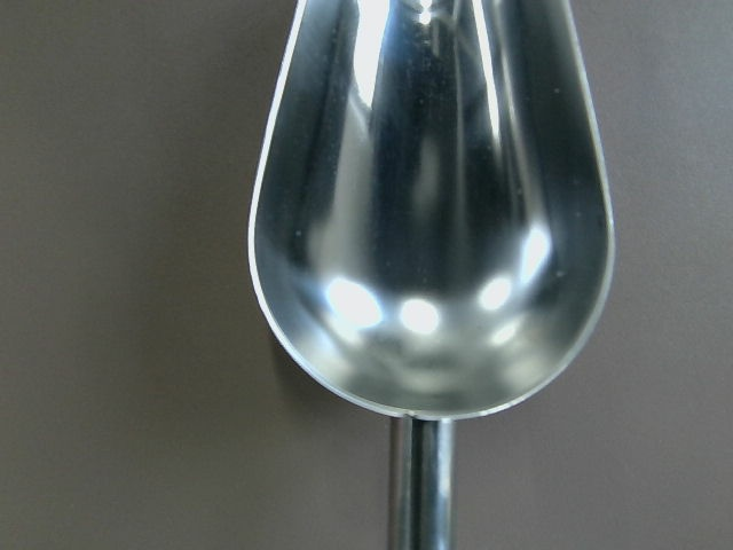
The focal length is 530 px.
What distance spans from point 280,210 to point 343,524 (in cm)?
12.2

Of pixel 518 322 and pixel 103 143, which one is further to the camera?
pixel 103 143

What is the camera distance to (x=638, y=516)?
19.3 centimetres

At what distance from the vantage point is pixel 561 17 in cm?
15.6

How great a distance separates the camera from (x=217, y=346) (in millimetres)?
192

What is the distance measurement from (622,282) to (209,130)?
154 mm

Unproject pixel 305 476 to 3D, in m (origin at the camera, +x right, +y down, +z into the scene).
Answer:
(-0.023, 0.075, 0.195)

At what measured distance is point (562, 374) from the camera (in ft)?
0.62

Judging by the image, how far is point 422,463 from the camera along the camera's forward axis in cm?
17.1

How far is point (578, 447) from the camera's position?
0.627ft

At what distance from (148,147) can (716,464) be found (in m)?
0.23

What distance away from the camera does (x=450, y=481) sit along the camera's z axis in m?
0.18

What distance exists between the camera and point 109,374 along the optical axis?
0.637 ft

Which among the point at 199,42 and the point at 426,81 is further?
the point at 199,42

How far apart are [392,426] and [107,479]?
0.357 feet

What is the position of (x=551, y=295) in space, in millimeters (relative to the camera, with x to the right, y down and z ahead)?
(52, 6, 150)

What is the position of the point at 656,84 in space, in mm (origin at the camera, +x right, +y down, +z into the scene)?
(98, -64, 180)

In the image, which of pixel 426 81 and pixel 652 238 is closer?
pixel 426 81

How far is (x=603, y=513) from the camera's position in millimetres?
193
